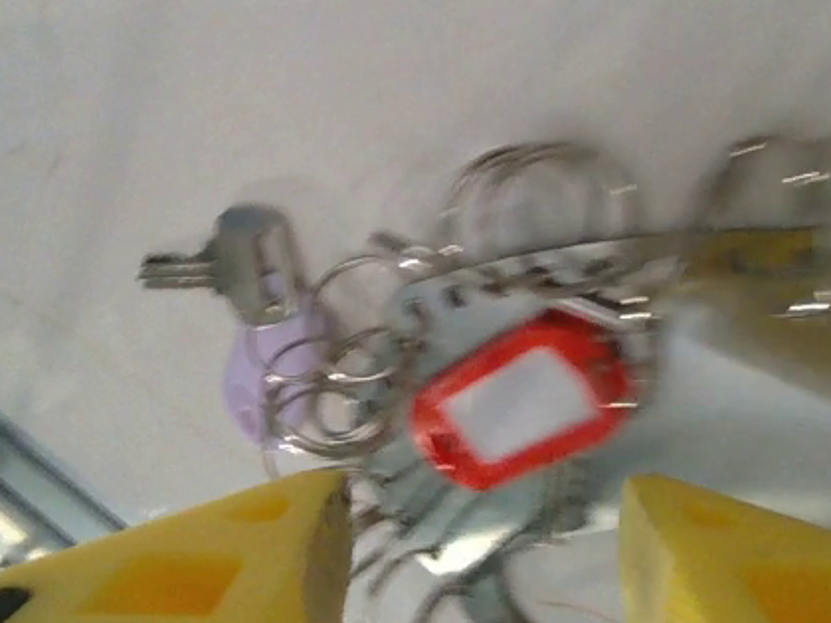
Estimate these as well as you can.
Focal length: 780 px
The breadth of the red tag is about 2 cm.
The vector from the red tag seen at (543, 390) to the key seen at (248, 262) has a length of 7 cm.
